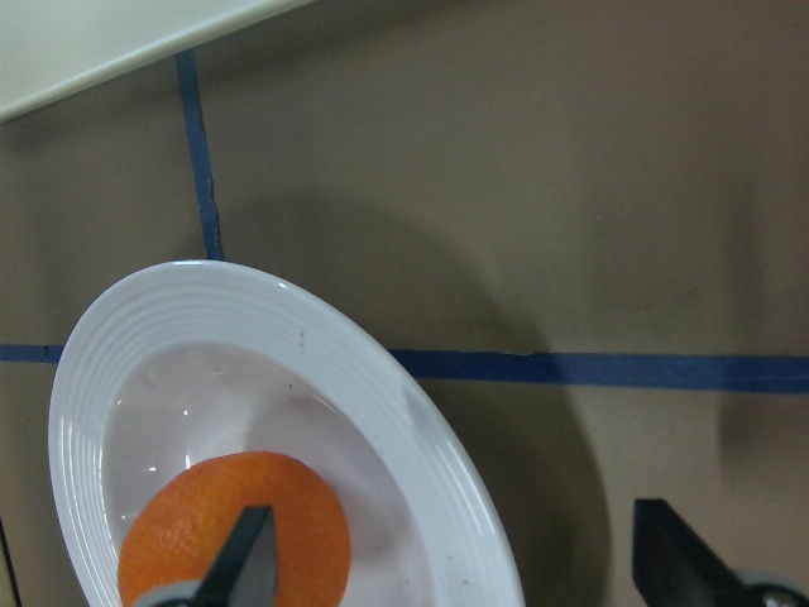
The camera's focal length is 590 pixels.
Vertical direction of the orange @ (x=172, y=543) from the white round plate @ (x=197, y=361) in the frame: down
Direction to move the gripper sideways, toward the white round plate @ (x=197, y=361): left.
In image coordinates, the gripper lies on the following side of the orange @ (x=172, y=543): right.
